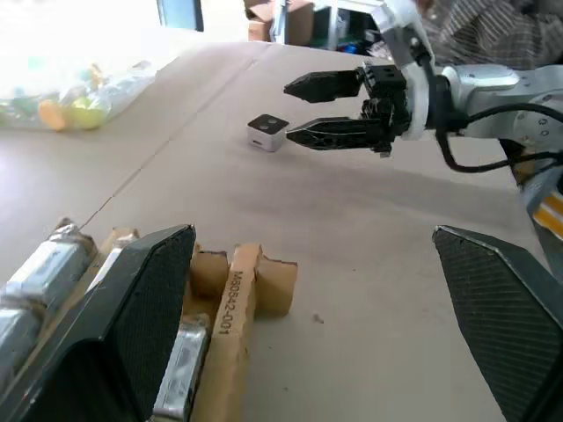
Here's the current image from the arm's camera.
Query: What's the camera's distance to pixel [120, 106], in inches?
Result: Somewhere near 15.9 inches.
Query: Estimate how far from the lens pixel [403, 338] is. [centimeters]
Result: That's 23.0 centimeters.
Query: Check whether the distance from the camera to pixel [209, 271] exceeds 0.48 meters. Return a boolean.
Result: False
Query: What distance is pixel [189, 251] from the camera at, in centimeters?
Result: Close to 9.9 centimeters.
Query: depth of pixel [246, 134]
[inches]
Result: Approximately 16.5 inches.
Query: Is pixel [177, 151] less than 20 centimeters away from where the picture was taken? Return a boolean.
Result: False
